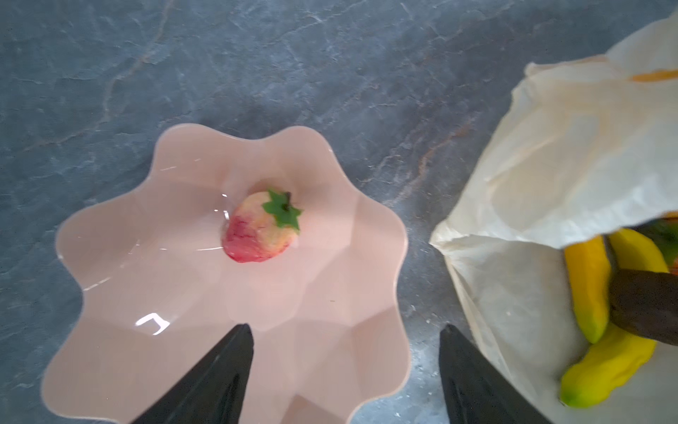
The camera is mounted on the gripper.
(1) left or right to line up w/ the peach-pink wavy dish located at (x=168, y=293)?
Solution: Pretty sure it's left.
(2) How far is the strawberry located at (x=262, y=230) from the end of the gripper fingers (centimetres)? No need to be exact.
Solution: Distance is 11 centimetres.
(3) How far should I advance the hand so its fingertips are level with the peach-pink wavy dish located at (x=168, y=293) (centimetres)? No need to be exact.
Solution: Something like 9 centimetres.
